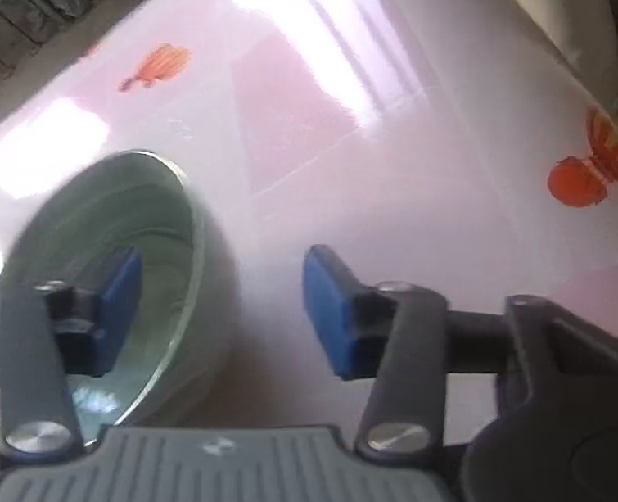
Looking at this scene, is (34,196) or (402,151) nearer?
(402,151)

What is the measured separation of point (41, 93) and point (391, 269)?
37.3 cm

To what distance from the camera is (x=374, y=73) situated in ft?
0.93

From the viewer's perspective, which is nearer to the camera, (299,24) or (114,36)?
(299,24)

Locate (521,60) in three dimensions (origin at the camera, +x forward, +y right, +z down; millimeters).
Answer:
(248, 94, -78)

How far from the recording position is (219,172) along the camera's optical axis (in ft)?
1.02

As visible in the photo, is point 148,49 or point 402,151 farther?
point 148,49

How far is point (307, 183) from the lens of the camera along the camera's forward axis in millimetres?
278

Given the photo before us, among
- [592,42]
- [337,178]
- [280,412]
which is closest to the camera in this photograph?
[280,412]

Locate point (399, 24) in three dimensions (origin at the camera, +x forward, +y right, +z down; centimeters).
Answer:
(28.7, 4.7, -10.9)

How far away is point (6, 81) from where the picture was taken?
71.76 inches

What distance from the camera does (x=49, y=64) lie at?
5.540 feet

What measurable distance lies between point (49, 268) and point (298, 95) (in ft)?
0.48

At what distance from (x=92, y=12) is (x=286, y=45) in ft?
5.22

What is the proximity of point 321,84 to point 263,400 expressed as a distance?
6.06 inches

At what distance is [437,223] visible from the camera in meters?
0.23

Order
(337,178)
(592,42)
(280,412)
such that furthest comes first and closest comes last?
(592,42) → (337,178) → (280,412)

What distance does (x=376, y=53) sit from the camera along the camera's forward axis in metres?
0.29

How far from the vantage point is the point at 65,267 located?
240 millimetres

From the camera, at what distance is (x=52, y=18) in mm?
1706

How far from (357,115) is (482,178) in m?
0.07

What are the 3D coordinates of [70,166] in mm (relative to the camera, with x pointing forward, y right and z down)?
(395, -161, -54)

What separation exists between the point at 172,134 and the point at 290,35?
0.292ft
